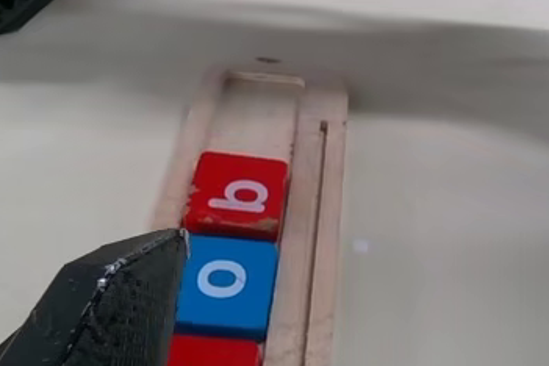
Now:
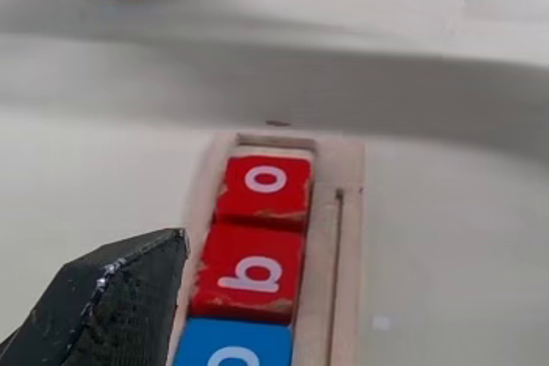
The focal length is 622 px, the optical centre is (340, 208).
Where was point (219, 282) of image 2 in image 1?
[209, 203]
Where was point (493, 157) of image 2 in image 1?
[475, 96]
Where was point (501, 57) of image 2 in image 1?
[488, 2]
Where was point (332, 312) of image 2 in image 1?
[316, 232]
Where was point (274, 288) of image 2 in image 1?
[261, 208]
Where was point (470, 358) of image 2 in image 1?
[444, 276]
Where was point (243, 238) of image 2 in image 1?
[231, 164]
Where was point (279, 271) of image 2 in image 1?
[265, 193]
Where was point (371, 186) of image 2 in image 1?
[356, 121]
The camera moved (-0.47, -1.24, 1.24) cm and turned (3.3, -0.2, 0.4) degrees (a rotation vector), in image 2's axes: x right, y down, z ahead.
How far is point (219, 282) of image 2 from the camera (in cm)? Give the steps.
Same point in image 1: (209, 203)
Lens distortion: small
Corrected for the turn = (209, 203) rotated by (-3.3, 0.2, -0.4) degrees = (211, 240)
Shift in y = 240 - 282 = -42 px
Pixels from centre = 240 - 208 = 32 px
Depth = (focal length * move down - pixels from centre * move ahead) / shift = (622 * (-1.24) - 32 * 1.24) / (-42) = (-771.28 - 39.68) / (-42) = -810.96 / (-42) = 19.3 cm
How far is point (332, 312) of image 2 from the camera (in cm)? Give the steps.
Same point in image 1: (316, 232)
Lens distortion: small
Corrected for the turn = (316, 232) rotated by (-3.3, 0.2, -0.4) degrees = (318, 268)
Shift in y = 268 - 312 = -44 px
Pixels from centre = 268 - 208 = 60 px
Depth = (focal length * move down - pixels from centre * move ahead) / shift = (622 * (-1.24) - 60 * 1.24) / (-44) = (-771.28 - 74.4) / (-44) = -845.68 / (-44) = 19.2 cm
